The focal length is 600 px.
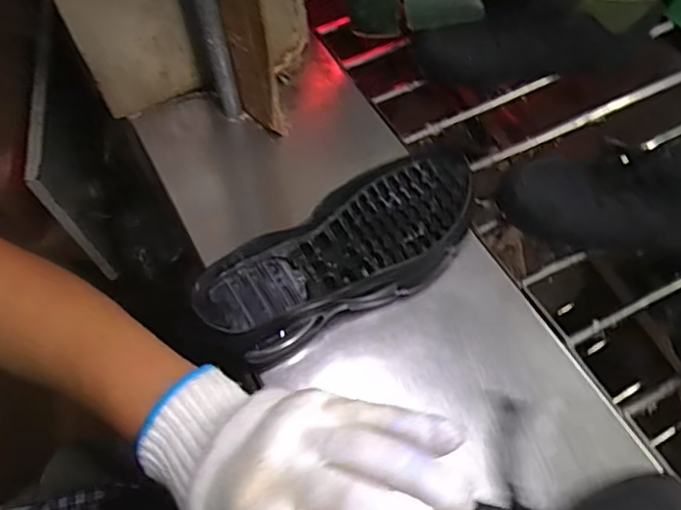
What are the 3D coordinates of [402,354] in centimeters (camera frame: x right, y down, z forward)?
(5.4, 8.6, 51.8)

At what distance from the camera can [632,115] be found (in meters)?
0.700

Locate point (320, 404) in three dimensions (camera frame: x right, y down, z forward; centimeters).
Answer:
(-1.0, 7.7, 31.0)

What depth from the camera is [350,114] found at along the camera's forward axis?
691mm

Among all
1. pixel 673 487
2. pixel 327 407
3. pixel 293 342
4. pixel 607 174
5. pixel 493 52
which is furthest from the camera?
pixel 493 52

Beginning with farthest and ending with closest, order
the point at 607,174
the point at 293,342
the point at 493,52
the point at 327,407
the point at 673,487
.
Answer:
the point at 493,52 → the point at 607,174 → the point at 293,342 → the point at 673,487 → the point at 327,407

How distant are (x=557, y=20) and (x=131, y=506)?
24.95 inches

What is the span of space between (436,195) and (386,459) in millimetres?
332

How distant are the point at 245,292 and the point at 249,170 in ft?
0.751

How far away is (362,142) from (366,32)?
0.424 feet

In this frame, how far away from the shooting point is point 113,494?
54.4cm

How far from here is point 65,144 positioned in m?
0.947

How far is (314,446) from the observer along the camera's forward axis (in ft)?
0.954

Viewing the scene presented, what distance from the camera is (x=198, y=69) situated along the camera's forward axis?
0.641m

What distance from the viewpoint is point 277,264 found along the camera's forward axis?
0.529m

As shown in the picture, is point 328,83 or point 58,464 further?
point 328,83

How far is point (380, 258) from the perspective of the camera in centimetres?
53.9

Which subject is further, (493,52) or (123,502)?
(493,52)

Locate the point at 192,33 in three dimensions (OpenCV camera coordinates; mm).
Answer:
(-147, -221, 602)

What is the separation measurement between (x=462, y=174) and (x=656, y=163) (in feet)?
0.533

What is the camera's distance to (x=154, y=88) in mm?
643

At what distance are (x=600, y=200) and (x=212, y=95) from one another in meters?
0.415
